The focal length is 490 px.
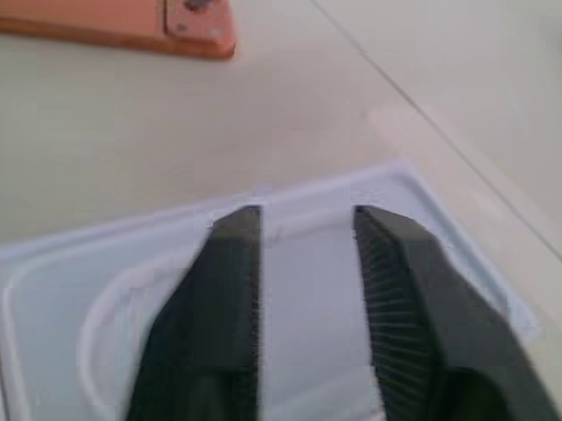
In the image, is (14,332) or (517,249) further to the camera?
(517,249)

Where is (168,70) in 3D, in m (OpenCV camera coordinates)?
(-0.063, -0.078, 0.263)

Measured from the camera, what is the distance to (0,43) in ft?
0.794

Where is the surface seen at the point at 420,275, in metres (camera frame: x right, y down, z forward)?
(0.019, 0.009, 0.069)

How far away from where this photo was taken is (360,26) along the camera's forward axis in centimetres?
35.5

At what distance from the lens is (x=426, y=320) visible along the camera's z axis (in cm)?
6.3

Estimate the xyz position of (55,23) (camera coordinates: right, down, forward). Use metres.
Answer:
(-0.121, -0.100, 0.250)

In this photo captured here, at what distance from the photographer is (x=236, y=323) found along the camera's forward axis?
0.064 m

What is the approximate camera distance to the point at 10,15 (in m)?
0.244

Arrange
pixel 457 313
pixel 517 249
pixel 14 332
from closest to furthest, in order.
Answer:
1. pixel 457 313
2. pixel 14 332
3. pixel 517 249

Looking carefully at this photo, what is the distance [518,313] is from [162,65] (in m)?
0.217

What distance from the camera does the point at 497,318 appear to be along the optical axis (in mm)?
64

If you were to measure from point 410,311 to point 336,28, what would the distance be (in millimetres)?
313

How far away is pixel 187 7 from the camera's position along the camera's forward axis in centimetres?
28.5

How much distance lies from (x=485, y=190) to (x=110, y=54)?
0.218m

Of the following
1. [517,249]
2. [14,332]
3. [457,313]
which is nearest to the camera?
[457,313]

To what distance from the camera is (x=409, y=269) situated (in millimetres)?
69

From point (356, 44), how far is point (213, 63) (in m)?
0.114

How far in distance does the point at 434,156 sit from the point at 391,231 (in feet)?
0.689

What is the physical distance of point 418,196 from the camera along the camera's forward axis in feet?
0.800

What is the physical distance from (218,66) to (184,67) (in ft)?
0.067
